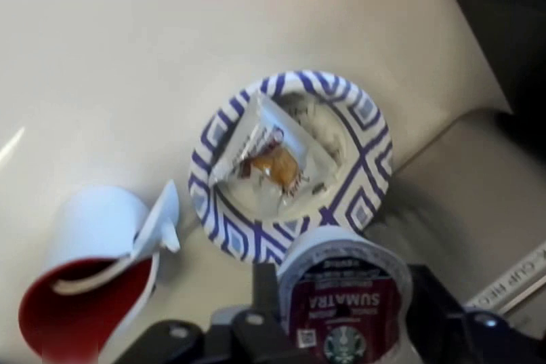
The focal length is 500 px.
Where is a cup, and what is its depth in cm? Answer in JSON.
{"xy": [68, 317], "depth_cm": 33.8}
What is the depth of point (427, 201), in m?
0.370
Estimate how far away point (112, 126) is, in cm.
34.0
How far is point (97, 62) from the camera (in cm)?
31.6
